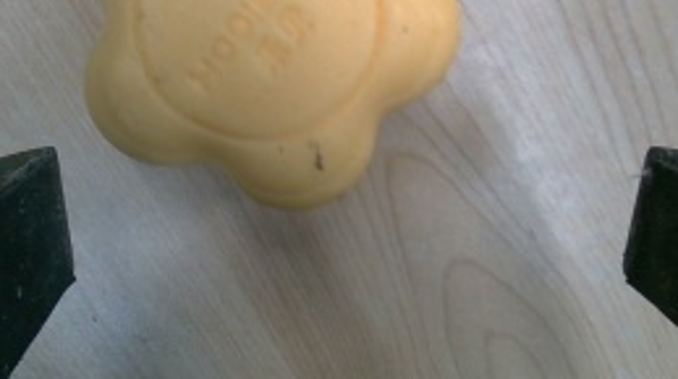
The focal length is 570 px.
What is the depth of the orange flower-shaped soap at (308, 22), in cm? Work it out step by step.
Physical size ≈ 5.2 cm
Edge pixels: (106, 22), (459, 22)
Size in pixels = 459 - 106 = 353 px
Depth = focal length · physical size / size in pixels = 570 · 5.2 / 353 = 8.4 cm
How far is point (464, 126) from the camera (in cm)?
12.4
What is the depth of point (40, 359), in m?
0.130
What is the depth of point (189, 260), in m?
0.126
